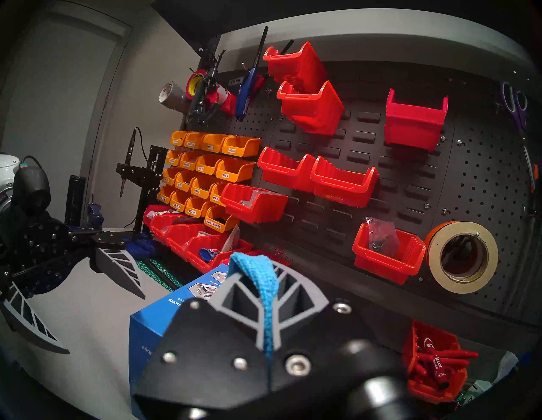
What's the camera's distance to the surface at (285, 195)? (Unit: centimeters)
about 58.6 cm

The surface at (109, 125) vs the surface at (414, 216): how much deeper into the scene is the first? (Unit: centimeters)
about 129.9 cm

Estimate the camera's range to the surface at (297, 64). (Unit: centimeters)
about 42.1 cm

